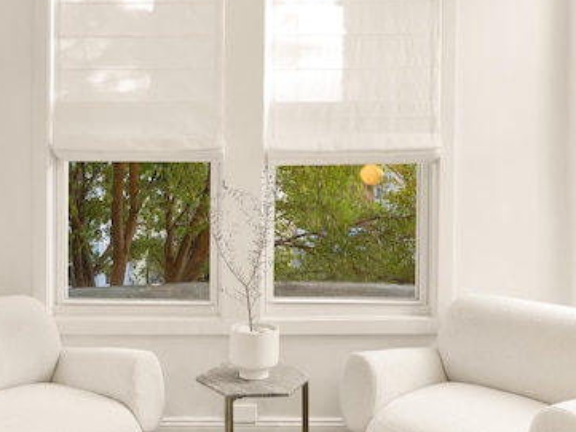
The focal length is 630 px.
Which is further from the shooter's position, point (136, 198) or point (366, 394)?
point (136, 198)

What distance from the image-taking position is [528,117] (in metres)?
2.98

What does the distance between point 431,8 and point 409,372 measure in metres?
1.62

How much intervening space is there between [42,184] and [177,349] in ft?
3.20

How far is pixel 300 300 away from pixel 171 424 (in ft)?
2.70

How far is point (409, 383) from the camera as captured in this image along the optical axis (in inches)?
98.9

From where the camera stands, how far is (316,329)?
2909 mm

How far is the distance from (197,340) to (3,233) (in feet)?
3.31

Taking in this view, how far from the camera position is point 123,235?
9.89 ft

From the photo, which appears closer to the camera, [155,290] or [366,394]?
[366,394]

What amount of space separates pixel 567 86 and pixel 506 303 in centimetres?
110

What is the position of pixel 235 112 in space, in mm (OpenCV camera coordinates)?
(-242, -473, 2848)

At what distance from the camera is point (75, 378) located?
8.08 ft

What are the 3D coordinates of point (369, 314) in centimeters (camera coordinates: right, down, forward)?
(38, 46, 302)

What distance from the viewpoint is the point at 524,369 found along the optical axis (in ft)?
8.04

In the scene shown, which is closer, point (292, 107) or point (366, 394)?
point (366, 394)

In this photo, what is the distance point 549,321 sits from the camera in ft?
7.99

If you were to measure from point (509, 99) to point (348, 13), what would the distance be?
2.75 ft

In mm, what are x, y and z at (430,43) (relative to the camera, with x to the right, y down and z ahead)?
(646, -791, 2928)

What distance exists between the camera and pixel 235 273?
2807 mm

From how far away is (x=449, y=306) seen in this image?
281 cm
